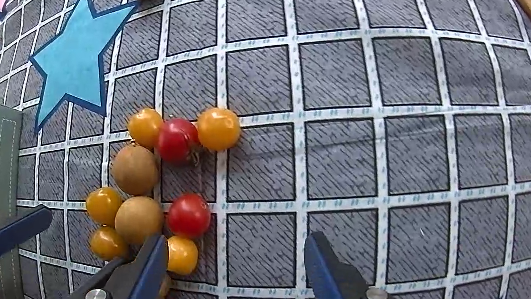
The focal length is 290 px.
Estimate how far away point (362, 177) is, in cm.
12.9
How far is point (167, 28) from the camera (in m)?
0.169
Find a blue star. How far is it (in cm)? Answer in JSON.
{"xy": [69, 64], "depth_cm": 19.5}
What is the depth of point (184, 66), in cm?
16.2
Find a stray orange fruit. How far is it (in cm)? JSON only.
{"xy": [183, 251], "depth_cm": 13.7}
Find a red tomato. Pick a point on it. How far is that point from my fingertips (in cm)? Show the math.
Where the fingertips would meet: at (237, 245), depth ≈ 12.9 cm
Red tomato: at (188, 213), depth ≈ 13.6 cm
Ahead = object depth − fingertip depth = 13.6 − 12.9 = 0.7 cm
Right of the fingertips ≈ -2.3 cm
Down from the fingertips ≈ -1.4 cm
Straight-line distance = √(ahead² + right² + down²) = √(0.7² + (-2.3)² + (-1.4)²) = 2.8 cm
